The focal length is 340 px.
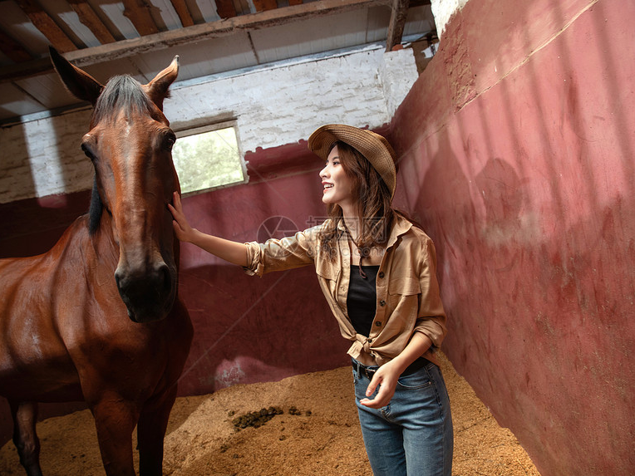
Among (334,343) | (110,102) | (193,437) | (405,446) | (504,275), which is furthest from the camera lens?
(334,343)

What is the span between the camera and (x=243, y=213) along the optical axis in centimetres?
364

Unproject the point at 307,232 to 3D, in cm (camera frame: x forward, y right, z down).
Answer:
(153, -4, -3)

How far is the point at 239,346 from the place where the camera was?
358 cm

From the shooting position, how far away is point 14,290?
73.7 inches

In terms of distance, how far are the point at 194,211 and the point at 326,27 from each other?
2.35 metres

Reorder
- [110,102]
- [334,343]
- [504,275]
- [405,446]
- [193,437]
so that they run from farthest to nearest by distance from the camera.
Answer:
[334,343] > [193,437] > [504,275] > [110,102] > [405,446]

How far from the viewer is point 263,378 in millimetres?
3576

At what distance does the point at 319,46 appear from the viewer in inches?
146

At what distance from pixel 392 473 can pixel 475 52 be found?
2.04 metres

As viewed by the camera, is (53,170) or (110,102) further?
(53,170)

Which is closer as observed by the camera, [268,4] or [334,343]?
[268,4]

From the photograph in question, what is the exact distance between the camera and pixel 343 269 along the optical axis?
134 cm

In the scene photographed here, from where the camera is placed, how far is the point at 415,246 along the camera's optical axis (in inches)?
50.2

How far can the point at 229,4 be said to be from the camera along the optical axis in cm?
294

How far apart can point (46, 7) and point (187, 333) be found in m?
2.92

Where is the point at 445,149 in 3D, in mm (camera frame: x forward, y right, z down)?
(2334, 894, -618)

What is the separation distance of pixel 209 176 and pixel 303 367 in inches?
92.3

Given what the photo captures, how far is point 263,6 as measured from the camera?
302 centimetres

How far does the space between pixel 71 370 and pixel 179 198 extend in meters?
1.05

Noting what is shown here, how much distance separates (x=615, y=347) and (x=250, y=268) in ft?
4.56

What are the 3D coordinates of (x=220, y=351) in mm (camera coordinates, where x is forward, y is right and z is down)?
(3580, -1021, 1203)

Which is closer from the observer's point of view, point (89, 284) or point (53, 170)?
point (89, 284)
